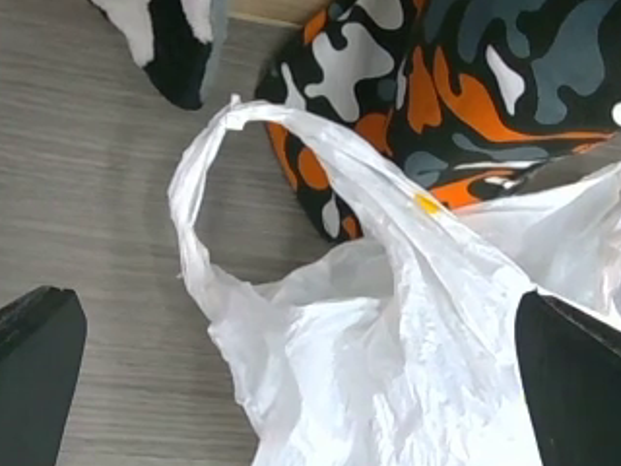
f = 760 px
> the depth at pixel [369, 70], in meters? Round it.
0.38
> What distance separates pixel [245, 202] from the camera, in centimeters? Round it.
40
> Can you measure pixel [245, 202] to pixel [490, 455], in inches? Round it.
7
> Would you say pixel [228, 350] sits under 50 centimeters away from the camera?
yes
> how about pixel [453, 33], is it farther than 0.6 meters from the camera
no
